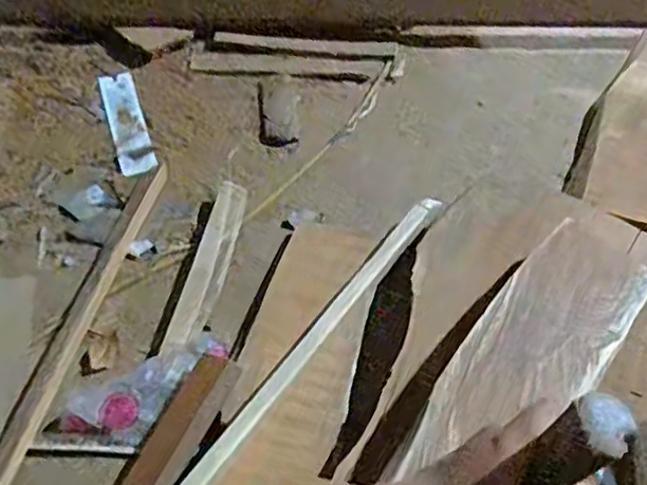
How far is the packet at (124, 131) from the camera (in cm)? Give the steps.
Edges: (114, 75), (140, 174)
Actual size ≈ 15.8 cm
Size in the image = √((140 − 114)² + (174 − 75)²) = 102 px
Focal length ≈ 640 px
Distance = focal length × actual size / size in the image = 640 × 15.8 / 102 = 99.1 cm
